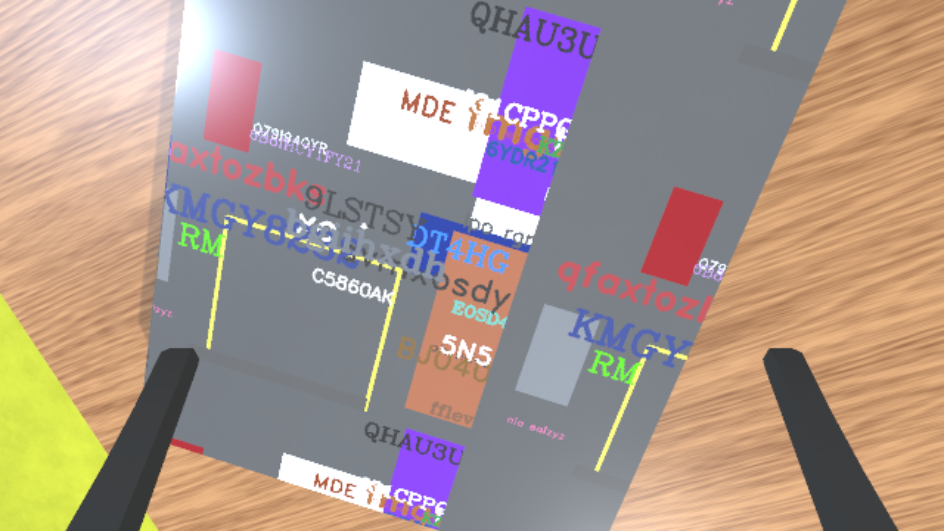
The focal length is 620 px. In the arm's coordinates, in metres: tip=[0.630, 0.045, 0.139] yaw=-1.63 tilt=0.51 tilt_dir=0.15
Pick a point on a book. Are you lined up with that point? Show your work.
Book: pixel (460, 236)
Spot straight below the gripper: (501, 266)
Gap right in the picture ≈ -0.012 m
Gap up in the picture ≈ 0.008 m
Picture right, in the arm's axes = (cos(yaw), sin(yaw)) = (cos(-1.63), sin(-1.63)) = (-0.059, -0.998)
Picture up, in the arm's axes = (-sin(yaw), cos(yaw)) = (0.998, -0.059)
Move = gap right × picture right + gap up × picture up = -0.012 × (-0.059, -0.998) + 0.008 × (0.998, -0.059) = (0.009, 0.012) m
New position = tip + move = (0.630, 0.045) + (0.009, 0.012) = (0.639, 0.057) m
Length of the move = √(0.009² + 0.012²) = 0.015 m
Lined up (within 0.02 m)? 0.015 < 0.02, so yes
